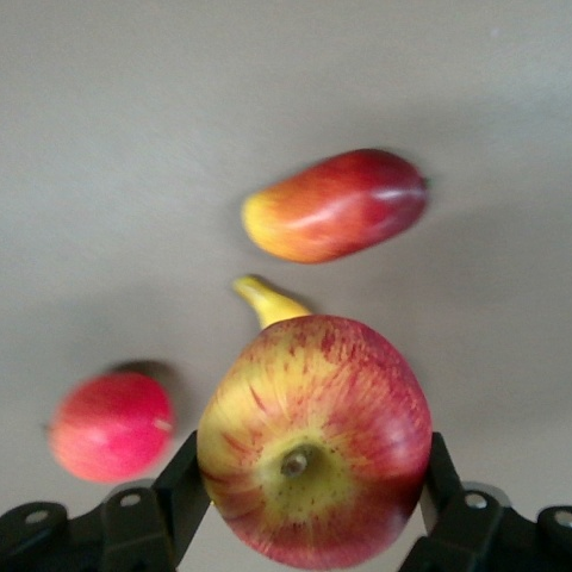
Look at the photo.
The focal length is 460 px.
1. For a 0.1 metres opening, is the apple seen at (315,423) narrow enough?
Yes.
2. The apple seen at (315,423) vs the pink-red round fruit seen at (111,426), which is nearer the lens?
apple
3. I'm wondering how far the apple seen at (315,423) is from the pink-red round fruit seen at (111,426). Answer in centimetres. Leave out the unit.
24.4
